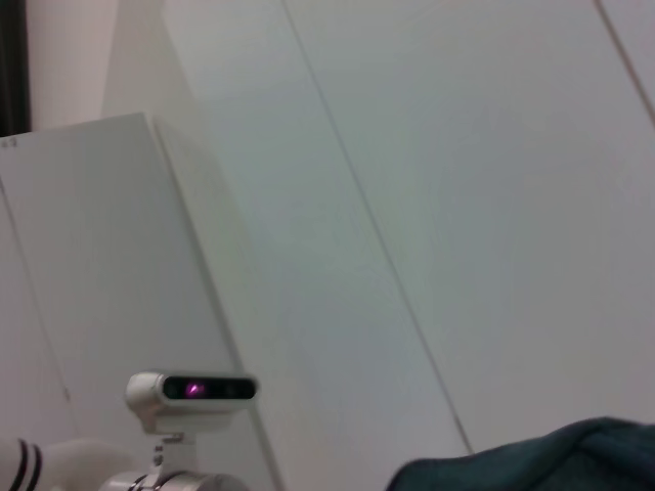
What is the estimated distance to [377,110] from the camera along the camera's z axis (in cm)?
66.8

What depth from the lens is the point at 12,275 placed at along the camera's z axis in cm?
113.9

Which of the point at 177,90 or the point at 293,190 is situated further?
the point at 177,90

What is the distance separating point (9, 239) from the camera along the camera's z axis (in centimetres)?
115.1

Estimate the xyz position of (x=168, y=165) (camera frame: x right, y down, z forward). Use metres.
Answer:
(-0.341, -0.169, 1.279)

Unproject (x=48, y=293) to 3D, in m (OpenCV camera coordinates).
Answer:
(-0.527, 0.084, 1.154)

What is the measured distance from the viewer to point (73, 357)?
1145 millimetres

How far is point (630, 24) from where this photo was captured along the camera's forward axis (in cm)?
42.1

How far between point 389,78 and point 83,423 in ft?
2.823

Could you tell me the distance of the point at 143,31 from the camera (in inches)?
45.93

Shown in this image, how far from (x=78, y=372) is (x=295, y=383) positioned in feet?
1.360

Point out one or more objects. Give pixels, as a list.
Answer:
- fabric (553, 461)

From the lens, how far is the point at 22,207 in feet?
3.839

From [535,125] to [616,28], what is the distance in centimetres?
9.8

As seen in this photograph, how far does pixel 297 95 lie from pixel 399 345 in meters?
0.339

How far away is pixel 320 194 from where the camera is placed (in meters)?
0.812

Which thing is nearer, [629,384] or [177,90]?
[629,384]
